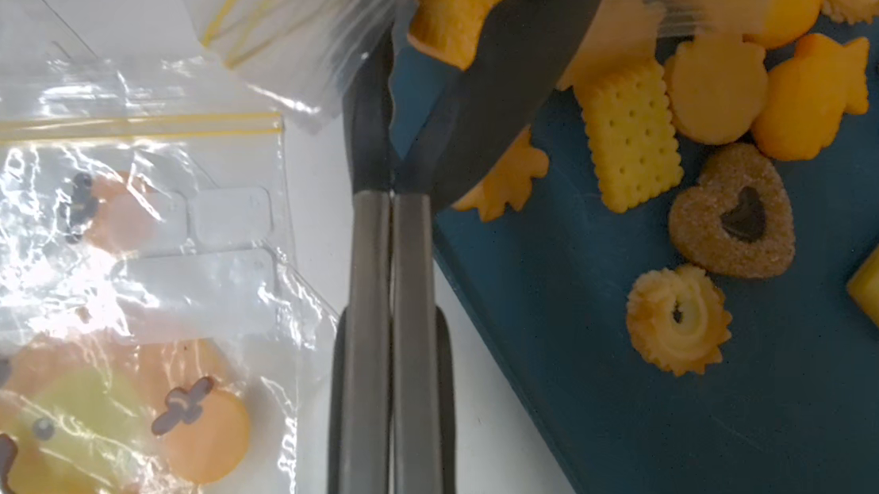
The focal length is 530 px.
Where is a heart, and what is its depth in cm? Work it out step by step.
Pixel: (731, 215)
Opposite edges: (670, 210), (791, 210)
Span in the image = 791 - 670 = 121 px
Actual span ≈ 5.1 cm
Depth = focal length · actual span / span in the image = 530 · 5.1 / 121 = 22.3 cm
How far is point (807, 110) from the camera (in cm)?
20.9
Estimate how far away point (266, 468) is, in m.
0.197
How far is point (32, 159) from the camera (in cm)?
19.0
